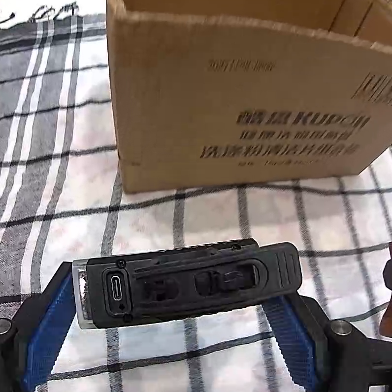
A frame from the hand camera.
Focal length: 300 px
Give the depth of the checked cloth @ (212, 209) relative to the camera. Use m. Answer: 0.238m
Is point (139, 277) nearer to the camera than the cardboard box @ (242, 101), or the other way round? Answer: point (139, 277)
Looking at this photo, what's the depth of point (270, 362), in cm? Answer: 18.8cm
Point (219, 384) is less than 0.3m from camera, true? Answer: yes
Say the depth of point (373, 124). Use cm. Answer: 19.6cm
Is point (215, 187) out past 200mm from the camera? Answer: yes
